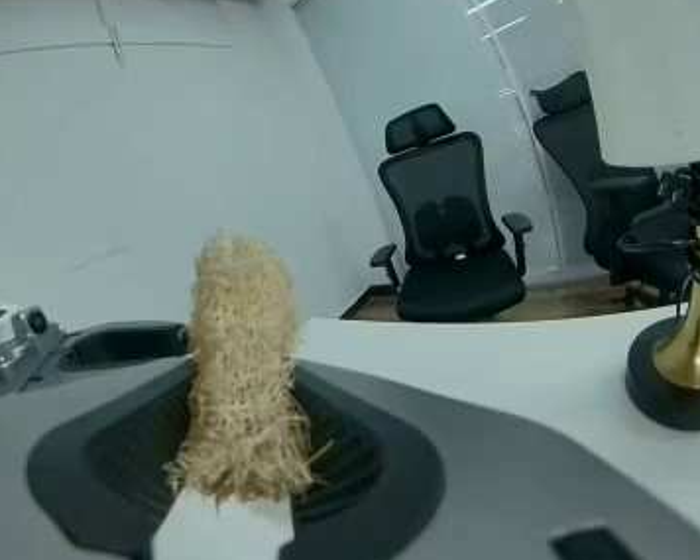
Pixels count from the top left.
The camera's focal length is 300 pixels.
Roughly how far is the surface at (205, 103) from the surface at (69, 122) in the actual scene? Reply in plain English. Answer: As the crow flies, the surface at (205, 103) to the surface at (69, 122) is 78.0 centimetres.
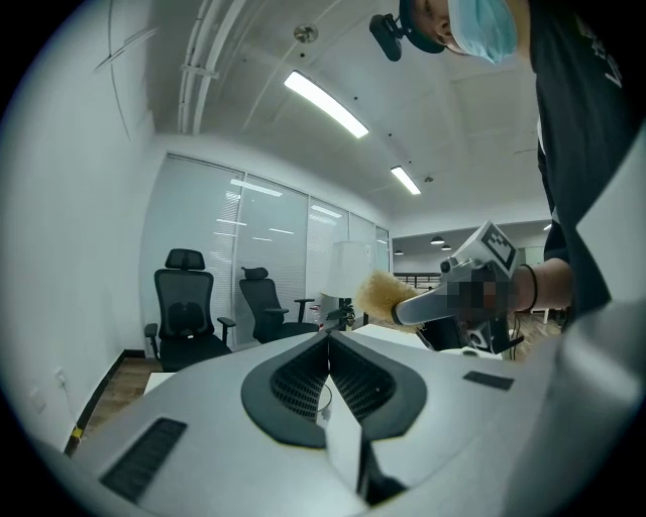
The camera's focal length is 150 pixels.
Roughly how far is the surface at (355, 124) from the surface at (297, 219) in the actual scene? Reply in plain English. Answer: As the crow flies, the surface at (355, 124) to the surface at (297, 219) is 159.6 centimetres.
